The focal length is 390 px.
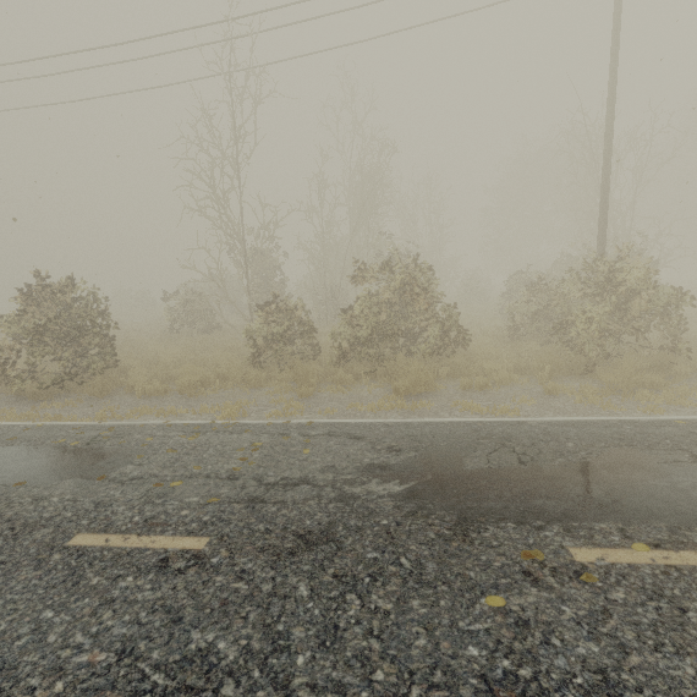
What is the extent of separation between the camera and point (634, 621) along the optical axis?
2.80 metres

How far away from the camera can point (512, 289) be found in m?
18.6

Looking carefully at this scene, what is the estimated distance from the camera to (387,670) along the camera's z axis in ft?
8.40

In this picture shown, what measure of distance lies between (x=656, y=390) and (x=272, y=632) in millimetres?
9294

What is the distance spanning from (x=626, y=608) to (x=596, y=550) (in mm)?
623

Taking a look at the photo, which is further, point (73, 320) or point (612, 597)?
point (73, 320)

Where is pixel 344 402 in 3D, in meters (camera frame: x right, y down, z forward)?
(-0.10, 1.24, 8.85)

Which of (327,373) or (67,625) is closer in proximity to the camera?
(67,625)

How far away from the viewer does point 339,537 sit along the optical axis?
3.89 m

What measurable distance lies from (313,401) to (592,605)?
671 cm

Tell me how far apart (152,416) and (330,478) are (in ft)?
17.8

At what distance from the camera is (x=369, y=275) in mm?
11596

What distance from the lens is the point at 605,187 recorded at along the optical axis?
1284cm

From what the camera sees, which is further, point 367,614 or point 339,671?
point 367,614

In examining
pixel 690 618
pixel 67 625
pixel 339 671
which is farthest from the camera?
pixel 67 625

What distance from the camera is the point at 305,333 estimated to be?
11.9 m

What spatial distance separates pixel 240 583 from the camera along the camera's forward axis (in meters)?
3.37

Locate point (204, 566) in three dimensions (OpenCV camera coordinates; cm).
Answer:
(-134, 203, 359)

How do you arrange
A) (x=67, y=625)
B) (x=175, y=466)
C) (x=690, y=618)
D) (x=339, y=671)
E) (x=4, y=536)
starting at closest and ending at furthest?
(x=339, y=671) < (x=690, y=618) < (x=67, y=625) < (x=4, y=536) < (x=175, y=466)

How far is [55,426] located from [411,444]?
7141 mm

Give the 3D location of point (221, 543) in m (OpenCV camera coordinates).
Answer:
(-1.27, 1.97, 3.89)

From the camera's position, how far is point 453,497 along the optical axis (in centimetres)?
449

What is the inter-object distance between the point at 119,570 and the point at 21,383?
976 cm
